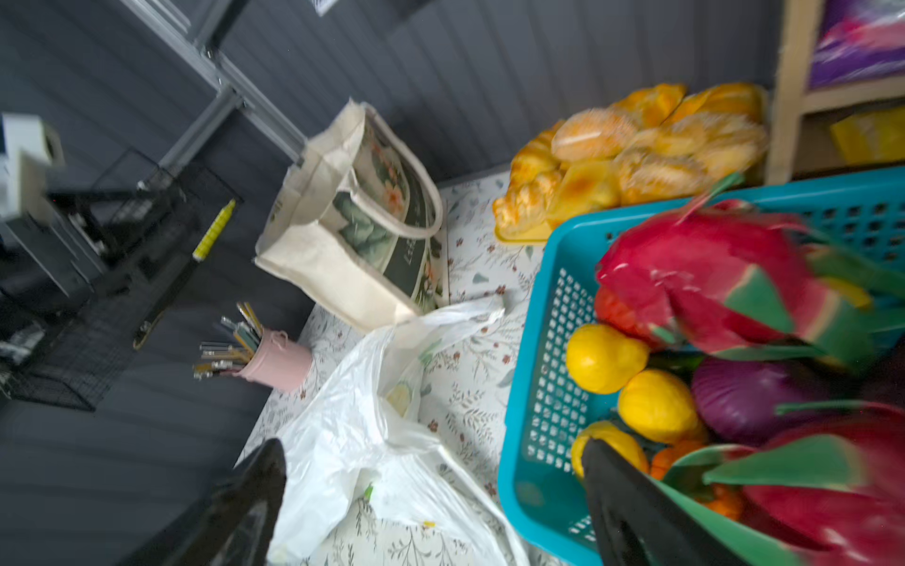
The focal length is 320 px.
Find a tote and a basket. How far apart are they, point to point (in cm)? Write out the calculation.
Tote: pixel (353, 238), depth: about 39.5 cm
Basket: pixel (563, 309), depth: about 31.4 cm
Offset across the image: about 24.1 cm
Depth offset = 39.5 - 31.4 = 8.1 cm
Straight-line distance = sqrt(offset across the image^2 + depth offset^2) = sqrt(24.1^2 + 8.1^2) = 25.4 cm
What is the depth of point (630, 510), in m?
0.07
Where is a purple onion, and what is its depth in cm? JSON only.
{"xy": [736, 390], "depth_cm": 22.1}
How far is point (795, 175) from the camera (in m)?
0.25
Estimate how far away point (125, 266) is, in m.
0.24
